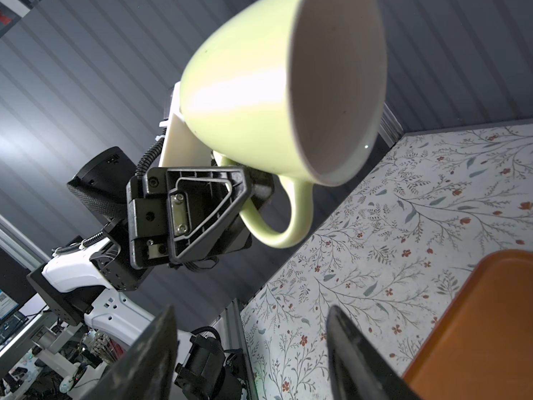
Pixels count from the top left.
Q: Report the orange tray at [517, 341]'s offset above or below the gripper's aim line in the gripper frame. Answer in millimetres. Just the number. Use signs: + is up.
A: -180
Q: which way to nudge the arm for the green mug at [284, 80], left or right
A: right
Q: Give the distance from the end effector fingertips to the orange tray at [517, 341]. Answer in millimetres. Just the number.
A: 357
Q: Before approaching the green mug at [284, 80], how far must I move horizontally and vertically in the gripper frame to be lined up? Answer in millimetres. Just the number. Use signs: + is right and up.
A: 13, 79
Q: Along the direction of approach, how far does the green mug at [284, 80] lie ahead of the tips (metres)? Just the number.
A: 0.027
